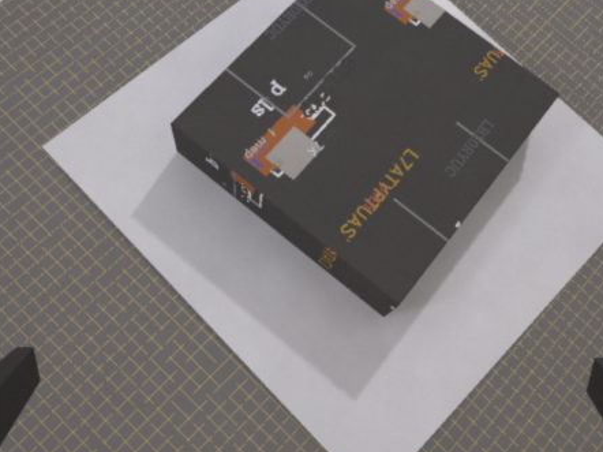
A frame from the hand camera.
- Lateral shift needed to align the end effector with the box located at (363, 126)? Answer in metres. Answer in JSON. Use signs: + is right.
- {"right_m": 0.030}
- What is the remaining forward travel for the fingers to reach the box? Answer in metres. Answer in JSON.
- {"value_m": 0.272}
